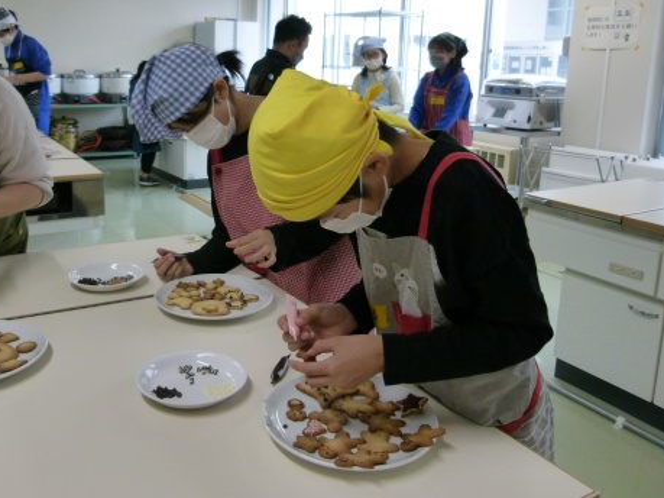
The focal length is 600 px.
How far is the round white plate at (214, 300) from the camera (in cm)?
145.6
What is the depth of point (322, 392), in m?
1.036
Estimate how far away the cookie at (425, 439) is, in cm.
89.6
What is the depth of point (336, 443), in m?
0.895
